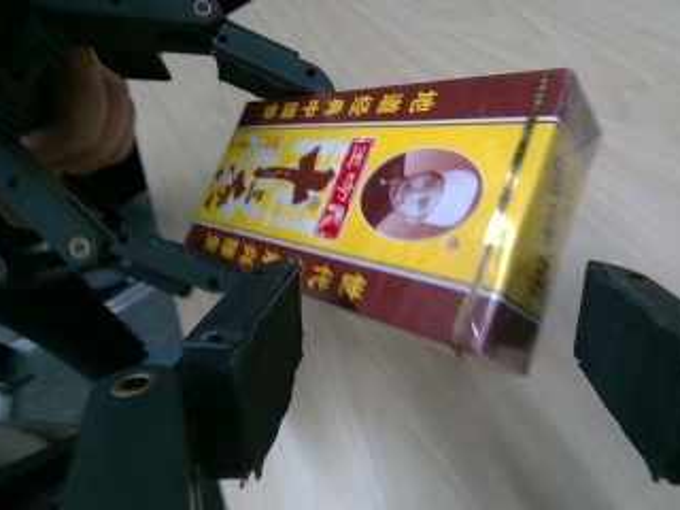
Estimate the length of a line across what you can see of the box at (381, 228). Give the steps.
Physical span: about 5.7 cm
Edge pixels: (354, 309), (430, 83)
Apparent span = sqrt((430 - 354)^2 + (309 - 83)^2) = 238 px
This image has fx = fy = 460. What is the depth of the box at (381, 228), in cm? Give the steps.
Distance from the camera = focal length * physical span / apparent span = 460 * 5.7 / 238 = 11.0 cm
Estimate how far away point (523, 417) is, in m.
0.161
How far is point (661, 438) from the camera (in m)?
0.074
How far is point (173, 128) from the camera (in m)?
0.341
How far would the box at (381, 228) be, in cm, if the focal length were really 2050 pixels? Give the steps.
Distance from the camera = focal length * physical span / apparent span = 2050 * 5.7 / 238 = 49.1 cm
